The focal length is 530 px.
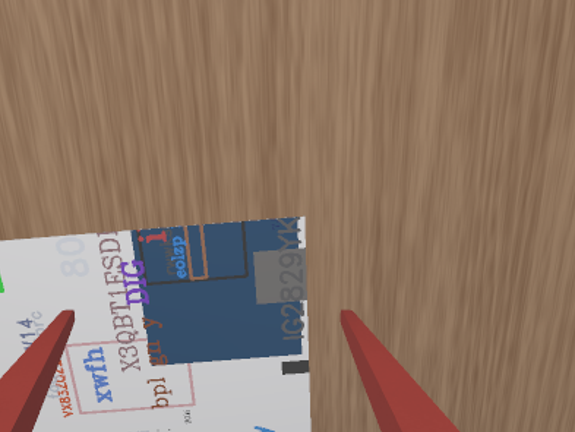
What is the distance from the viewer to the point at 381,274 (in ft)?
0.765

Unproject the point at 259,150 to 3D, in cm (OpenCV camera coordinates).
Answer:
(-1.1, -2.6, 20.7)

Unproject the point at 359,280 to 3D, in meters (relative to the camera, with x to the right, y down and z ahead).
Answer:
(0.030, 0.027, 0.233)

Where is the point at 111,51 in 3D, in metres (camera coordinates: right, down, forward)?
(-0.063, -0.059, 0.187)

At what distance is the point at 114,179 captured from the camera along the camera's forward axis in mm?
204

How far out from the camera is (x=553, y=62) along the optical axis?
0.688ft

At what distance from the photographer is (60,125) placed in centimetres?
19.4

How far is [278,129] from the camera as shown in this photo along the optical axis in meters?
0.205

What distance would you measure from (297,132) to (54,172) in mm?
96

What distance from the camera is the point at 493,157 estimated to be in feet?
0.723

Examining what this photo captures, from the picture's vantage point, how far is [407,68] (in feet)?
0.667

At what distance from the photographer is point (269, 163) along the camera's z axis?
20.9 centimetres

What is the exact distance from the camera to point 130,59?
0.620ft
